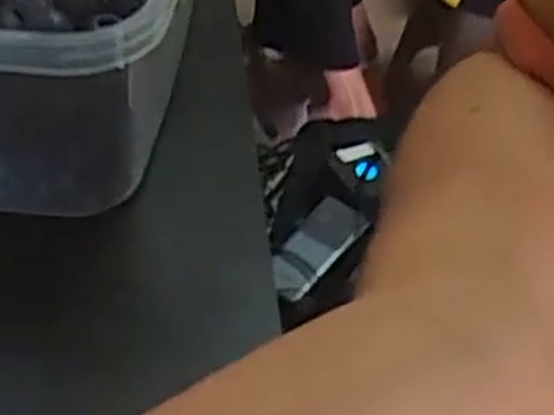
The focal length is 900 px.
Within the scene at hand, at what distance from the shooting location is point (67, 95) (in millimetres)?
281

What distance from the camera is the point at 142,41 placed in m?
0.275

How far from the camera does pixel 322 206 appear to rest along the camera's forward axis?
0.881 meters

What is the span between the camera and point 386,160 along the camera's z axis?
95.8 centimetres

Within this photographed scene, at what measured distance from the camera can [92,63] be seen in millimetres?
269

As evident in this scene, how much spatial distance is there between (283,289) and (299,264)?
0.029 metres

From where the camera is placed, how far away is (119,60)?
27.4 centimetres

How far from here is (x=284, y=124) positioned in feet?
4.693

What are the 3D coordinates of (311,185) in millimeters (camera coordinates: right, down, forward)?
(33, -23, 913)

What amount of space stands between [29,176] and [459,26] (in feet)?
3.123

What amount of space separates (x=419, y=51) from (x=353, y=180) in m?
0.686

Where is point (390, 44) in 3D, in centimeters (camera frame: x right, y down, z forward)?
(20.7, -30.0, 166.6)

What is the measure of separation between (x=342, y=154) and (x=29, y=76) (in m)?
0.686

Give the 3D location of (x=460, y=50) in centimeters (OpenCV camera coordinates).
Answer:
(23.7, -20.6, 119.0)

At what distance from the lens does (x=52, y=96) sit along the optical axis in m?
0.282

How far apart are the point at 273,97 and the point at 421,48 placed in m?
0.328

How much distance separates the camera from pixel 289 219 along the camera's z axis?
0.875 m

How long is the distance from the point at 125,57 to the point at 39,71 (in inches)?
1.05
